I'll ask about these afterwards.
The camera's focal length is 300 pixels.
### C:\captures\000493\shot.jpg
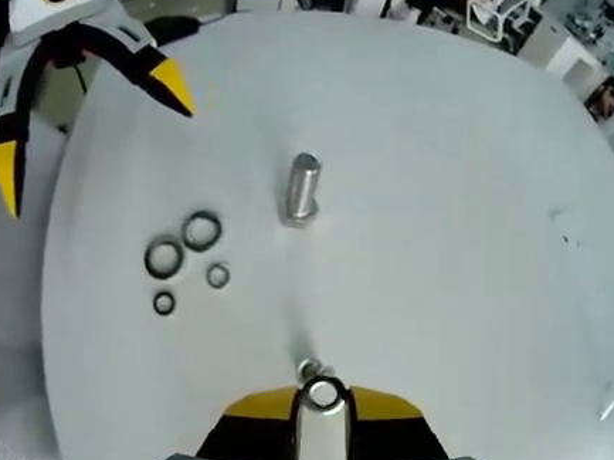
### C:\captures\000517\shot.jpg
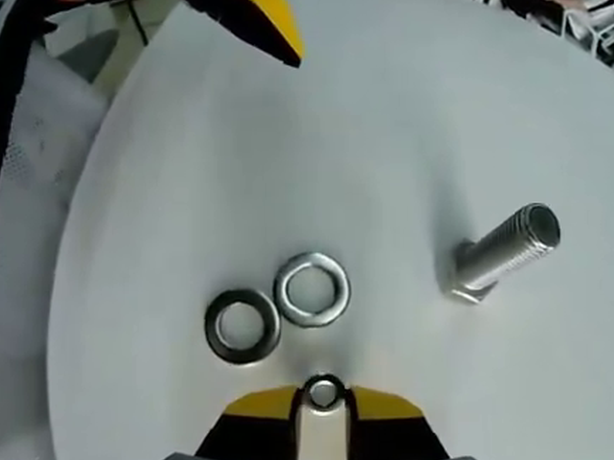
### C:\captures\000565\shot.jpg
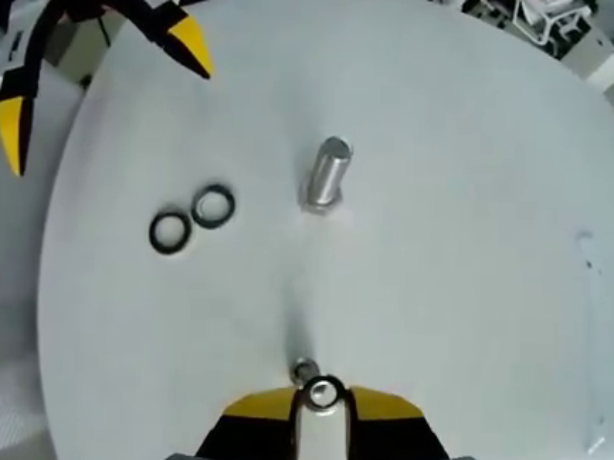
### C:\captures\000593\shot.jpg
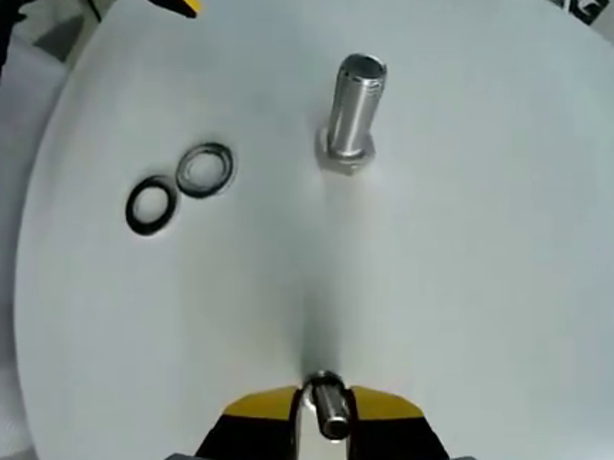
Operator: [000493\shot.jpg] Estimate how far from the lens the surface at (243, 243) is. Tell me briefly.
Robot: Close to 231 millimetres.
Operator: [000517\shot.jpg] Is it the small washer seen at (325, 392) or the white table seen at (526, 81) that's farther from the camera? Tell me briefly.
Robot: The white table, I'd say.
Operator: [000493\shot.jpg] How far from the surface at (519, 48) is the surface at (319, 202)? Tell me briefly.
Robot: Just about 3522 millimetres.
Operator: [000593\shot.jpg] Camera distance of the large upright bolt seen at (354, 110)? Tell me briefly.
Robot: About 121 millimetres from the camera.
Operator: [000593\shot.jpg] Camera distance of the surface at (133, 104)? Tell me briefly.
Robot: 180 millimetres or so.
